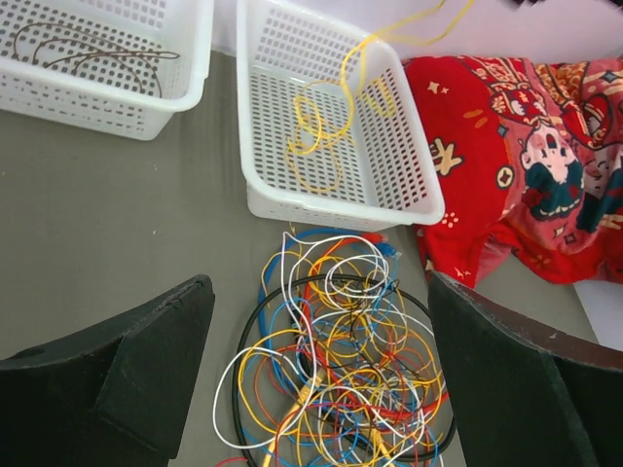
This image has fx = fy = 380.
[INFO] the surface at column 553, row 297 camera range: 680 millimetres
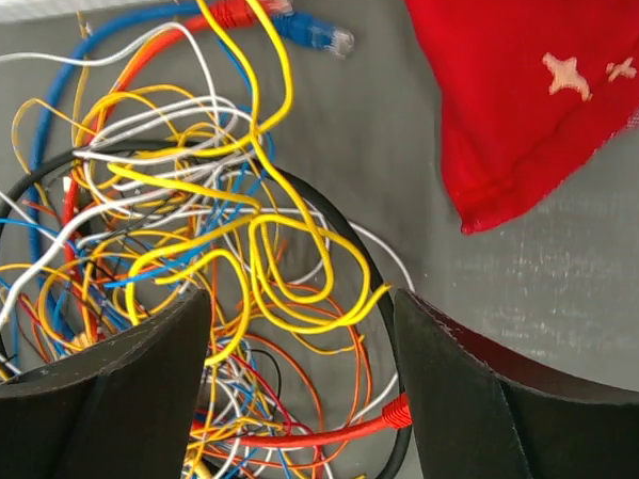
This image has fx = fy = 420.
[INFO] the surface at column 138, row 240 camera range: 243 millimetres
